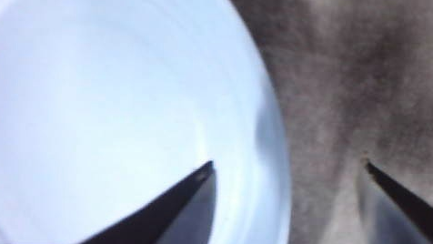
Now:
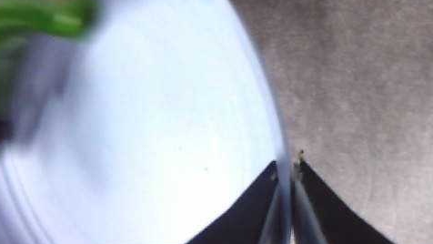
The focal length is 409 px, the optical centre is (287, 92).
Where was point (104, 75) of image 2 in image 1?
out of view
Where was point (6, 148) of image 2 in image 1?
out of view
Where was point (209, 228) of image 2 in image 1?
on the gripper
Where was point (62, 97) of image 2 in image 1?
out of view
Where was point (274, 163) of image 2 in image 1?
on the gripper
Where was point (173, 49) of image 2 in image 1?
out of view
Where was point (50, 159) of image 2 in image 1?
out of view
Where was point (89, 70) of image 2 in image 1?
out of view
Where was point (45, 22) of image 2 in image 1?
out of view
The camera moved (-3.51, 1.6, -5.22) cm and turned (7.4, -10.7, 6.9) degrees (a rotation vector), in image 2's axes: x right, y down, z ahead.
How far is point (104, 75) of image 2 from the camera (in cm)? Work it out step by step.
Same point in image 1: out of view, so can't triangulate
Depth by eye ≈ 17.6 cm
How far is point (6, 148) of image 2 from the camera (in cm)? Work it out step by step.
Same point in image 1: out of view, so can't triangulate
Depth by eye ≈ 19.2 cm
